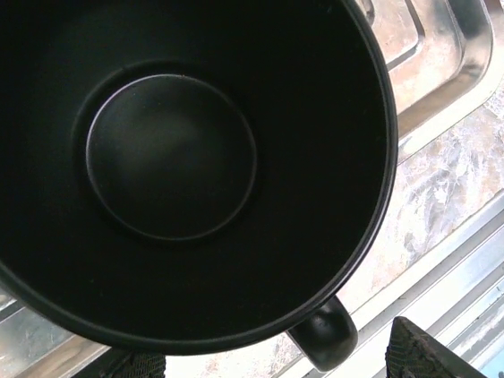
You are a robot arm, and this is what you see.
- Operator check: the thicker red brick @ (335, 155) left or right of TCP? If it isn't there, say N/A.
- N/A
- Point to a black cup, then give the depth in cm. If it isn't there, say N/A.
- (174, 161), 14cm
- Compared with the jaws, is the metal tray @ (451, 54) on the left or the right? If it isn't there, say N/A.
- Right
